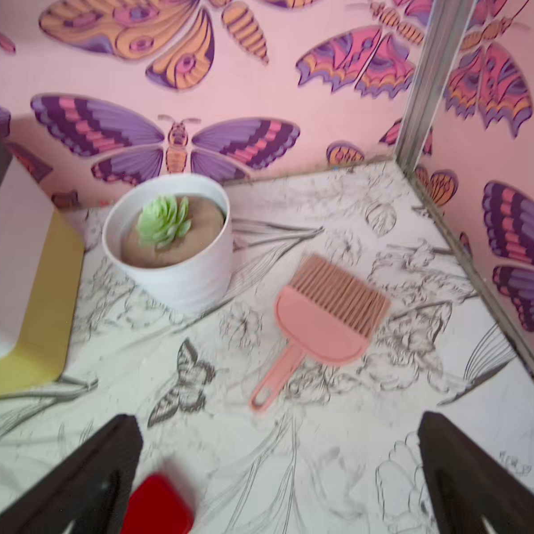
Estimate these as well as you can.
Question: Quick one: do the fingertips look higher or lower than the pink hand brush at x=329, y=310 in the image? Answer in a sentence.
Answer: In the image, the fingertips appear lower than the pink hand brush at x=329, y=310.

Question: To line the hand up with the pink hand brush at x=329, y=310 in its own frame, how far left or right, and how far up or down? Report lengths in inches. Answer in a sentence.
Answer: The alignment correction needed for the pink hand brush at x=329, y=310 in the end effector's frame is 2.3 in to the right and 4.8 in down.

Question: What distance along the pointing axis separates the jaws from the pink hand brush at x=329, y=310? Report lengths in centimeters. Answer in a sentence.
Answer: The approach-axis offset between the TCP and the pink hand brush at x=329, y=310 is 23.7 cm.

